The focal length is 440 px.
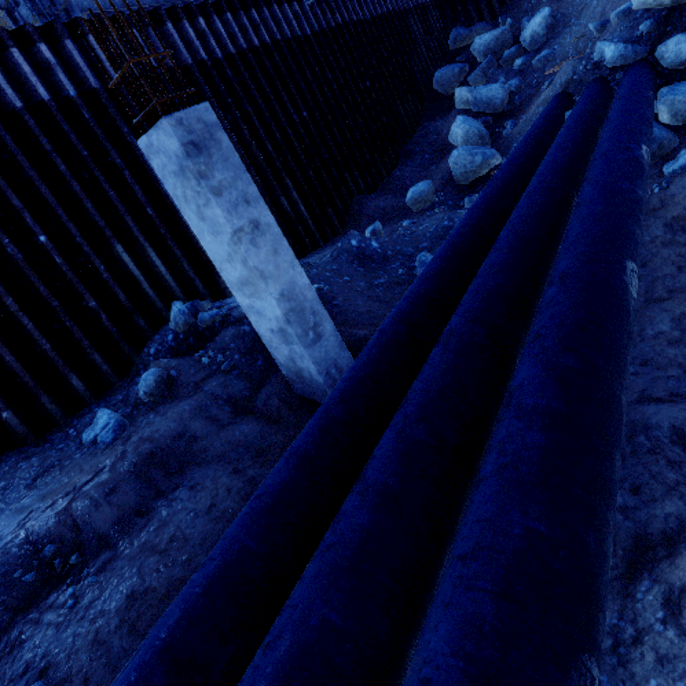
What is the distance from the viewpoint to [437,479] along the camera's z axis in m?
2.85

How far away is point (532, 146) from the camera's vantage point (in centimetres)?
830

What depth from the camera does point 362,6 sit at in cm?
1472

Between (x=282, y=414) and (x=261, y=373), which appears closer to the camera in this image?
(x=282, y=414)

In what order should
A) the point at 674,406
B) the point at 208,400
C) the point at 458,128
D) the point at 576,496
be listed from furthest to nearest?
the point at 458,128, the point at 208,400, the point at 674,406, the point at 576,496

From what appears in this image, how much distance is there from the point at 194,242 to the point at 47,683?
7.23 meters

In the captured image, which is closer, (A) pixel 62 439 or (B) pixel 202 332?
(A) pixel 62 439

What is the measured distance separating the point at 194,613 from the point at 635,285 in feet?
13.4

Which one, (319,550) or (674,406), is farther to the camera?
(674,406)

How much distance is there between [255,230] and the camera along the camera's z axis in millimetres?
4613

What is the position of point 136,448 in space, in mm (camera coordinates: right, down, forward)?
(-2498, 1253, 5277)

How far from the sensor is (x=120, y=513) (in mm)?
4788

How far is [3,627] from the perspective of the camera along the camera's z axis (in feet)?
14.0

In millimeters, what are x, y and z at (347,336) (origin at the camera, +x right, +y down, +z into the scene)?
(36, -120, 6058)

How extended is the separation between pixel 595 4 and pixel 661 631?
17359 millimetres

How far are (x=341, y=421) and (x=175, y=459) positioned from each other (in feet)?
8.80

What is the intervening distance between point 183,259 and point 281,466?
6.59 metres

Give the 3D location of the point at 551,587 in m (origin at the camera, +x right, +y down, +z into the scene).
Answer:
(0.86, 1.01, 2.01)

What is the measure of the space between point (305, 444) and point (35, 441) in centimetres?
550

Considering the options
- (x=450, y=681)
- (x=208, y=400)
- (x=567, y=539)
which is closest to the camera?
(x=450, y=681)

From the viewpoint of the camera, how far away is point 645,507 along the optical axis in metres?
4.19

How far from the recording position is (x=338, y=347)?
215 inches

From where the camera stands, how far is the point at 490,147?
12.2 meters
